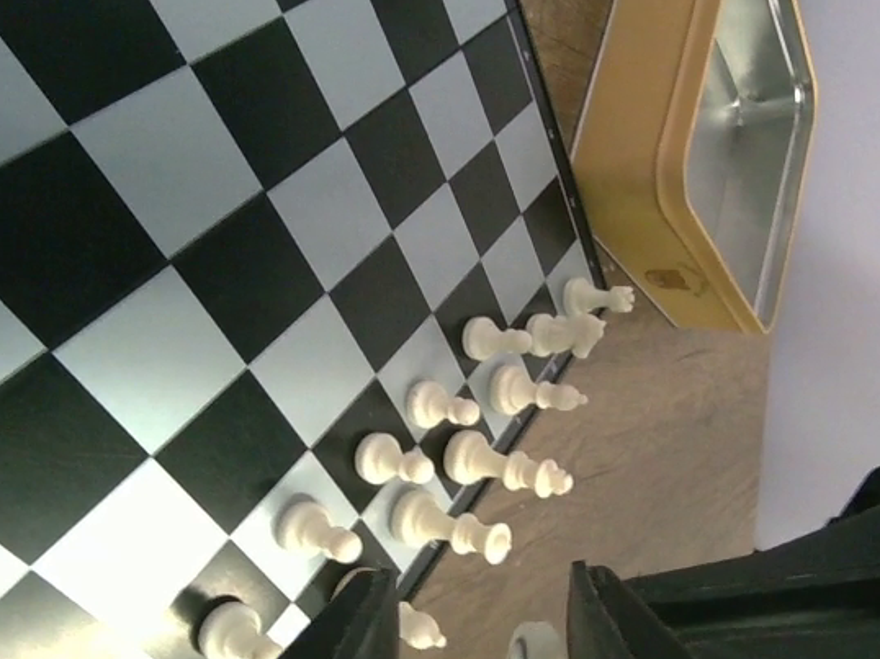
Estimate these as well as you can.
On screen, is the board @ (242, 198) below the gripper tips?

no

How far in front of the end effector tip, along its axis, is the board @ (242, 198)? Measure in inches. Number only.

3.6

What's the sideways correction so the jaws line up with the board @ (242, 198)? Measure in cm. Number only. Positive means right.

-6.0

